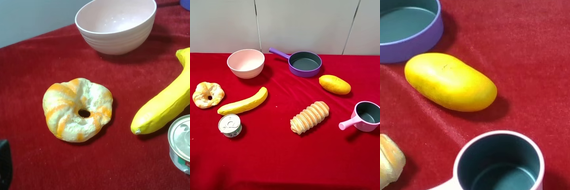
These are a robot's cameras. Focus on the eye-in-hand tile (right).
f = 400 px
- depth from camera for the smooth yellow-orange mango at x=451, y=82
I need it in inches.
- About 18.5 in
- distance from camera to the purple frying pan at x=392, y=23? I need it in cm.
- About 64.4 cm
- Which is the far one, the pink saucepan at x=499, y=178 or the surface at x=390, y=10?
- The surface at x=390, y=10
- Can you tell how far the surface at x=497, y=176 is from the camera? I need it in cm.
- About 42.9 cm
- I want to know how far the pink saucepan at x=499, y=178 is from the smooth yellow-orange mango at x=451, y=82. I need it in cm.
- About 12.5 cm
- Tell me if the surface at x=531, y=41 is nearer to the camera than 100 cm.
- Yes
